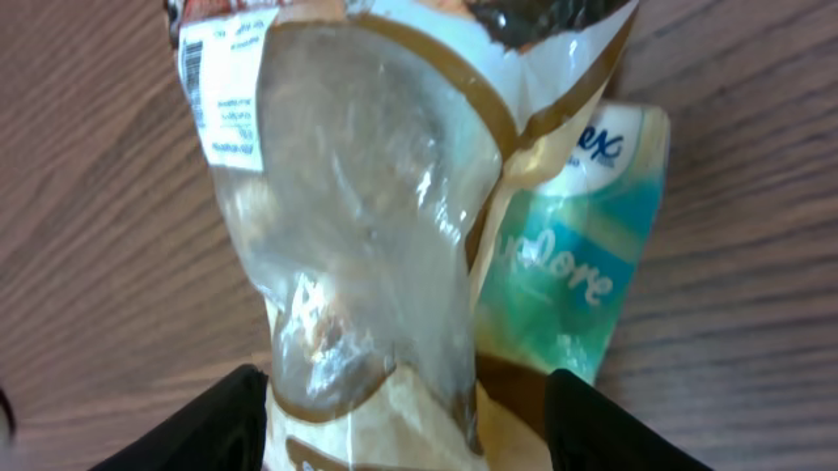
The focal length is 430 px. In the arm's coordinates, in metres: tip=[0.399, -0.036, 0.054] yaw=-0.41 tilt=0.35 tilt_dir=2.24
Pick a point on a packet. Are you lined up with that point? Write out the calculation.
Packet: pixel (545, 247)
Spot straight below the gripper: (414, 389)
Offset right in the picture ~ 0.024 m
Offset up in the picture ~ 0.029 m
Picture right, in the arm's axes = (cos(yaw), sin(yaw)) = (cos(-0.41), sin(-0.41)) = (0.917, -0.399)
Picture up, in the arm's axes = (-sin(yaw), cos(yaw)) = (0.399, 0.917)
Move = offset right * picture right + offset up * picture up = 0.024 * (0.917, -0.399) + 0.029 * (0.399, 0.917) = (0.034, 0.017) m
Goal = tip + move = (0.399, -0.036) + (0.034, 0.017) = (0.433, -0.019) m
Length of the move = sqrt(0.034**2 + 0.017**2) = 0.038 m
Lined up (within 0.02 m)? 0.038 >= 0.02, so no
